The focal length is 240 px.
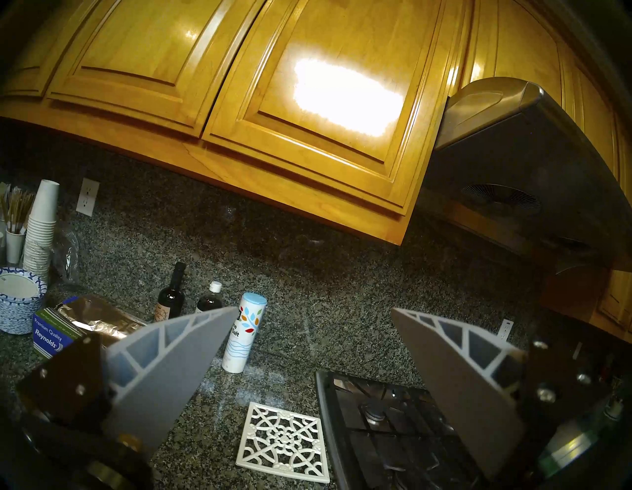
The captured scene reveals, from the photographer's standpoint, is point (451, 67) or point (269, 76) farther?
point (451, 67)

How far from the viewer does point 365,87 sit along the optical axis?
428mm

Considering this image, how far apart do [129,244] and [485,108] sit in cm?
95.0

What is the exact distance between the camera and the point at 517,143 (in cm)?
34.2

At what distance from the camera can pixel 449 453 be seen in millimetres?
480

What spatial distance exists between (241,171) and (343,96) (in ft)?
0.78

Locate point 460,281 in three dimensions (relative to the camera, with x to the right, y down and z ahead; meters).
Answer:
(0.532, 0.131, 0.837)

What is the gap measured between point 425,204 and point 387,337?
469 millimetres

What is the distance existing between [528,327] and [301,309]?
102.5 centimetres

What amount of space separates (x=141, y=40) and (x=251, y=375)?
32.59 inches

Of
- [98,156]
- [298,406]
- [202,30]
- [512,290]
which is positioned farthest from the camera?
[512,290]

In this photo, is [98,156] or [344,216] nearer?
[344,216]

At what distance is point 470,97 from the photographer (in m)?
0.40

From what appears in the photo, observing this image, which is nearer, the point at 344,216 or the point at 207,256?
the point at 344,216

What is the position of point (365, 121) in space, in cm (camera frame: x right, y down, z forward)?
(9.6, -23.5, 43.6)

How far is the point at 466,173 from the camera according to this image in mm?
516

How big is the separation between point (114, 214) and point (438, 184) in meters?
0.96

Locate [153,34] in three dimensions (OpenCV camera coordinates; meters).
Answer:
(-0.315, -0.412, 0.355)

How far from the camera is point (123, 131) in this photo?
0.40 meters

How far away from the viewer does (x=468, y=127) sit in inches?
15.14

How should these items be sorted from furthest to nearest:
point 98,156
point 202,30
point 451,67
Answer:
point 98,156, point 451,67, point 202,30

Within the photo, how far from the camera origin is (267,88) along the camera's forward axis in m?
0.41

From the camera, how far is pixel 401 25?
1.378 ft
